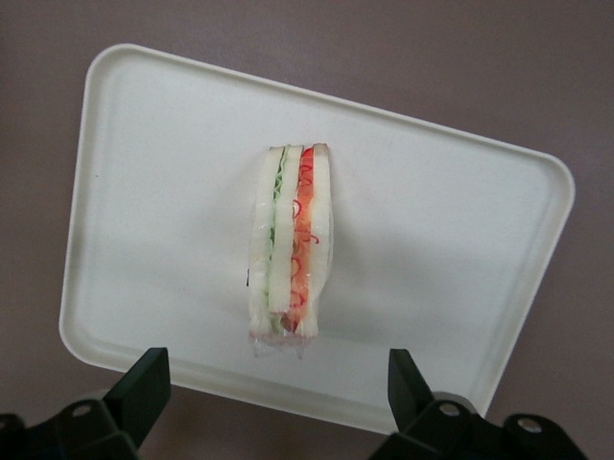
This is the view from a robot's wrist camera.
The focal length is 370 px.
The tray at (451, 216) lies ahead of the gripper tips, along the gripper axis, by 15 centimeters.
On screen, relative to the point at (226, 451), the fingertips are higher.
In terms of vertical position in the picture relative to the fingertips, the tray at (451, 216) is further up.
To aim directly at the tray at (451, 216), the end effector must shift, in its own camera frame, up.
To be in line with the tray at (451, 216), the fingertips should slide 13 centimeters right.
